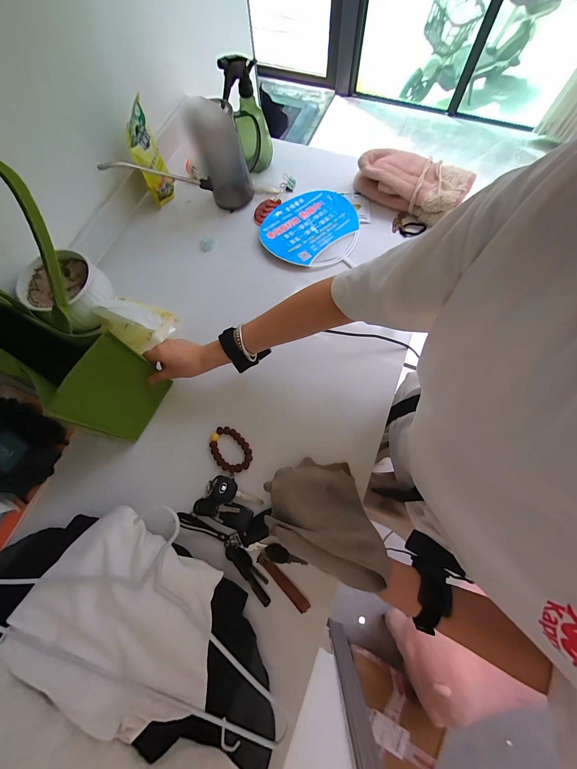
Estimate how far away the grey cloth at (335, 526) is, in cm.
41.2
